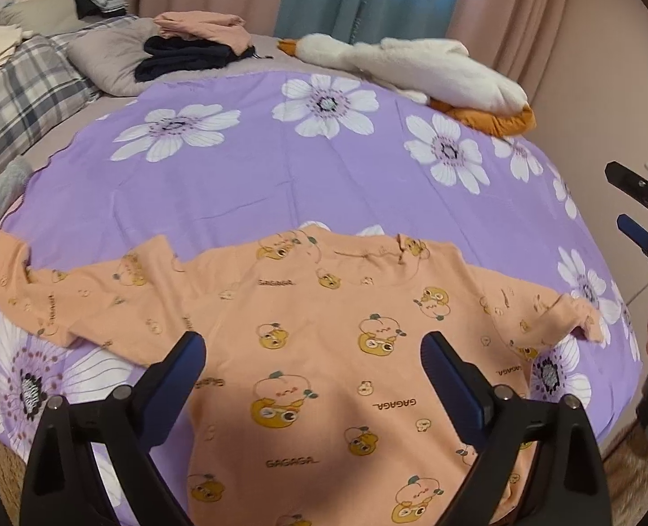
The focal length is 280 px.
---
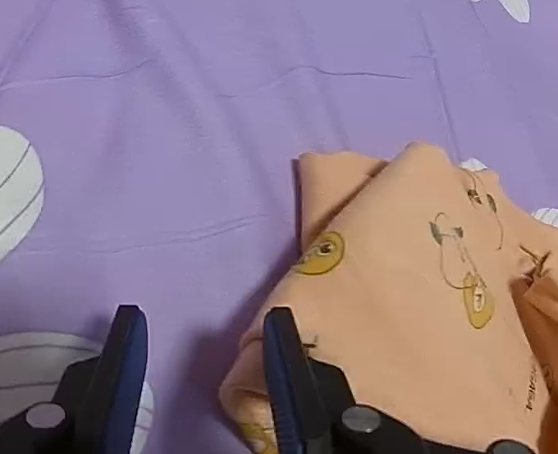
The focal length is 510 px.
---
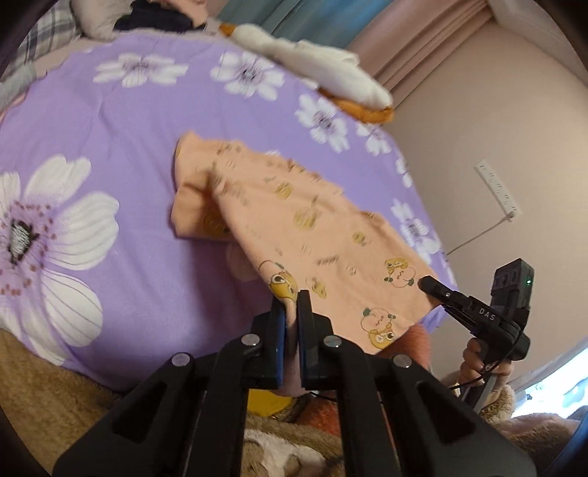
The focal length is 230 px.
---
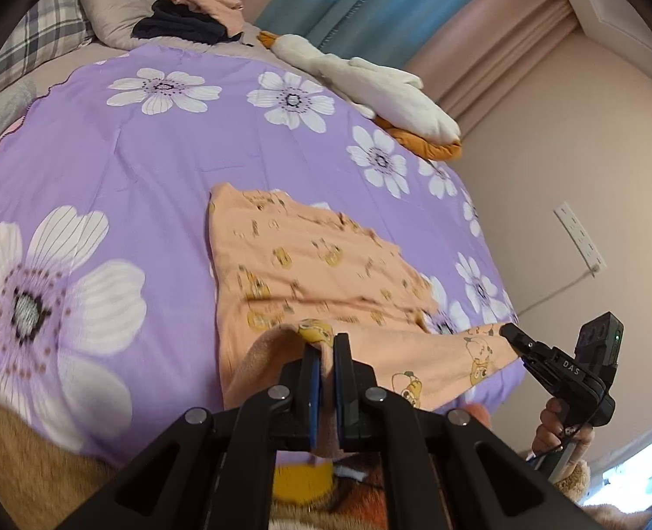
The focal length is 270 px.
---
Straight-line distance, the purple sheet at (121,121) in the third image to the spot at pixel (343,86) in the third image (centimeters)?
77.8 centimetres
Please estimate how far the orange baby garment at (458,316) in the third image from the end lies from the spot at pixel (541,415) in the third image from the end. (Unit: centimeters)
8.4 centimetres
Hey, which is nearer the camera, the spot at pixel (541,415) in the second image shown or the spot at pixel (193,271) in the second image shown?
the spot at pixel (193,271) in the second image shown
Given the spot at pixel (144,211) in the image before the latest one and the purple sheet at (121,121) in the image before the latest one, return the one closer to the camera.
the spot at pixel (144,211) in the image before the latest one
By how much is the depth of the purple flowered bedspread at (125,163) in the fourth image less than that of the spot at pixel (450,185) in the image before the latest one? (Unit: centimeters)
90.8 centimetres
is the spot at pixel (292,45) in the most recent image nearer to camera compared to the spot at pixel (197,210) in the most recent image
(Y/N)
N
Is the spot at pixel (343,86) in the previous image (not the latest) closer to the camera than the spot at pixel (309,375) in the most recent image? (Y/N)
N
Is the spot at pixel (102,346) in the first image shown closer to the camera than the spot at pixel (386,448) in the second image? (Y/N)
N
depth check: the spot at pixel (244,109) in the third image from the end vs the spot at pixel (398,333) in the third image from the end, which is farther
the spot at pixel (244,109) in the third image from the end
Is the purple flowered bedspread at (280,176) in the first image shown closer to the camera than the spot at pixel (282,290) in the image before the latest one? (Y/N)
N
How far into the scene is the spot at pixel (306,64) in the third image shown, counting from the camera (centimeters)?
67.4 centimetres
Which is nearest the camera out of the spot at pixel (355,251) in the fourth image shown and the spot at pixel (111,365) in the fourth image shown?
the spot at pixel (111,365) in the fourth image shown
